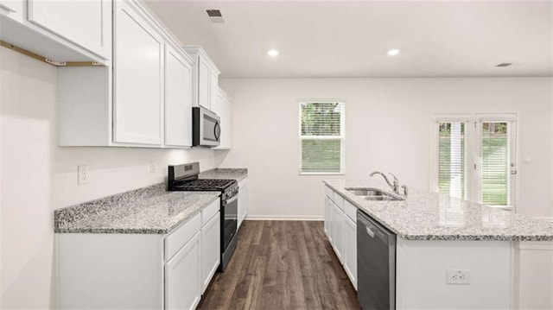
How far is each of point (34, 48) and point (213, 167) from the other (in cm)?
374

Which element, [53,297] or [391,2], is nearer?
[53,297]

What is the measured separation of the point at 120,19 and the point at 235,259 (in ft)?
8.52

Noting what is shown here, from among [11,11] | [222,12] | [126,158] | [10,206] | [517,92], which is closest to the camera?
[11,11]

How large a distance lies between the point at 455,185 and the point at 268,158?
352cm

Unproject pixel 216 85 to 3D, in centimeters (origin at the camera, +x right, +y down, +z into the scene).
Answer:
(-78, -90, 354)

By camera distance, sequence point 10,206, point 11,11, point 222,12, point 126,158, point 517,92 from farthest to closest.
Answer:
point 517,92 → point 222,12 → point 126,158 → point 10,206 → point 11,11

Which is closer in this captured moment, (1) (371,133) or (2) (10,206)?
(2) (10,206)

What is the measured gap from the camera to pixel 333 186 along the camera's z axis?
3168 mm

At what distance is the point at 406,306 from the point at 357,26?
2663 millimetres

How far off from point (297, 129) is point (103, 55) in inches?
153

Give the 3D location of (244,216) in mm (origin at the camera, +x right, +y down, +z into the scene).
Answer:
(-547, 1064, 4730)

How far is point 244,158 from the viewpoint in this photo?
509 centimetres

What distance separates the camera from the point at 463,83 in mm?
5004

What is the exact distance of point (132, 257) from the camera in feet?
4.93

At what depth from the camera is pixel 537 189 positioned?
498cm

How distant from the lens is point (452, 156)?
5.05m

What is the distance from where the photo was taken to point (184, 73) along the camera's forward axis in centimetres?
255

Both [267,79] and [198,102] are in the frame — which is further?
[267,79]

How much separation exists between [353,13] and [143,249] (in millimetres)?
2686

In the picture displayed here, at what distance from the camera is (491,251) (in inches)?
55.9

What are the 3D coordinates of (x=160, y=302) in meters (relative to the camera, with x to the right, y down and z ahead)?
(-0.64, 0.82, 1.51)

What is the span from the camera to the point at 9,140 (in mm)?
1277
